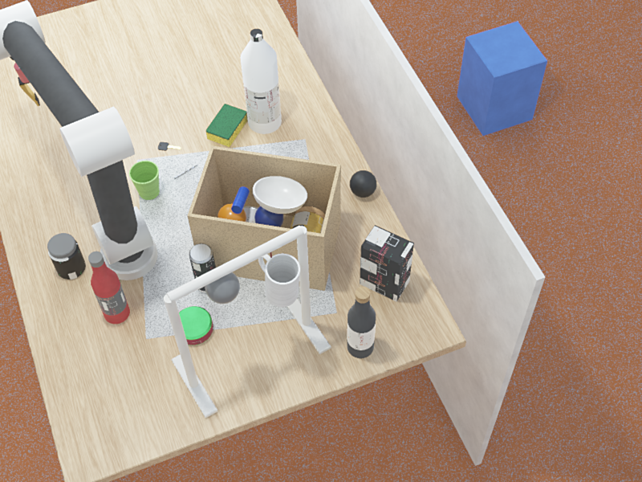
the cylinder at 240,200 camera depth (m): 2.10
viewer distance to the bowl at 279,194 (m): 2.15
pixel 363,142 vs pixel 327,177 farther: pixel 363,142
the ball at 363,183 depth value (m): 2.27
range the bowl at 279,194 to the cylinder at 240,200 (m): 0.10
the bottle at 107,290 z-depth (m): 2.02
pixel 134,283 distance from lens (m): 2.19
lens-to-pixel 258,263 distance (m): 2.13
